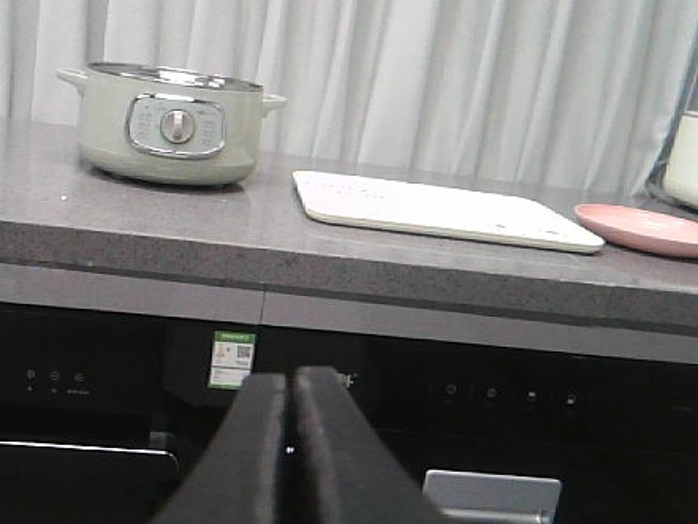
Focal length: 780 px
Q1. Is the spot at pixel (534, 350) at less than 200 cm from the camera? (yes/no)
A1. yes

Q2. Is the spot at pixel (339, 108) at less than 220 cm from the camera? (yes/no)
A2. yes

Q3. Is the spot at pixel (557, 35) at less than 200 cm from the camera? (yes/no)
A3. yes

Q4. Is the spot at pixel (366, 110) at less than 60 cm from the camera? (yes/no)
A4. no

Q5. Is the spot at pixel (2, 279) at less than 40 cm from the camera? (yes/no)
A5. no

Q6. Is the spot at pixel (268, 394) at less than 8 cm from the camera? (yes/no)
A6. no

